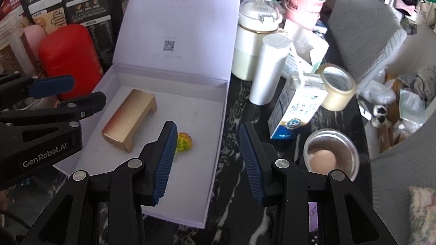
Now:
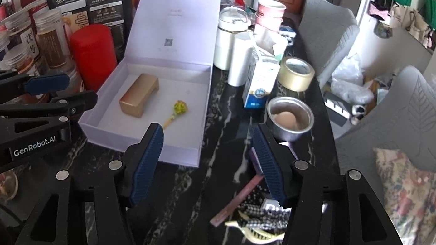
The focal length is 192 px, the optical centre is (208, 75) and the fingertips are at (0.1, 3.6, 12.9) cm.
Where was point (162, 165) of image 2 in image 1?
[158, 222]
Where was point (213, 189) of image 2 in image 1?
out of view
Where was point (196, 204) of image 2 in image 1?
out of view
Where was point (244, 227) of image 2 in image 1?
out of view
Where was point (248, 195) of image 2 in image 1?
out of view
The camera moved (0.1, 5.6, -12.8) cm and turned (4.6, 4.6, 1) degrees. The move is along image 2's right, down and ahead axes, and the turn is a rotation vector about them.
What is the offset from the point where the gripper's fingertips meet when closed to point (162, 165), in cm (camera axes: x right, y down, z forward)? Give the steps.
Match in image 1: (158, 222)
Lens distortion: too large to triangulate
Depth by eye ~ 30.1 cm
Right of the camera ~ -7.9 cm
Down from the camera ~ 15.4 cm
Offset = (right, down, depth) - fingertips = (-7.9, 15.4, 30.1) - (0.1, 3.6, 12.9) = (-8.0, 11.8, 17.2) cm
Would closing now pinch that exact spot? no
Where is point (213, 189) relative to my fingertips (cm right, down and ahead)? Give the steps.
Match in image 1: out of view, so can't triangulate
Depth by eye ~ 27.2 cm
Right of the camera ~ 0.8 cm
Down from the camera ~ 18.4 cm
Offset = (right, down, depth) - fingertips = (0.8, 18.4, 27.2) - (0.1, 3.6, 12.9) = (0.7, 14.8, 14.3) cm
Would closing now pinch that exact spot? no
